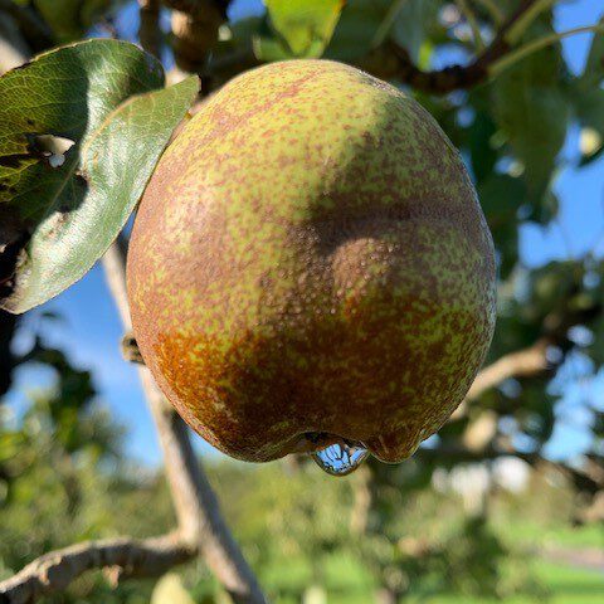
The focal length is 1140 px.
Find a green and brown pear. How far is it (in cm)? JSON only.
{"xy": [313, 268], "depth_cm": 23.3}
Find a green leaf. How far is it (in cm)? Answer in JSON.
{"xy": [534, 111], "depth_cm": 37.7}
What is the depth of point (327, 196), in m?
0.235
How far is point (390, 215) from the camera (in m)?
0.238
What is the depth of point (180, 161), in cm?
24.5
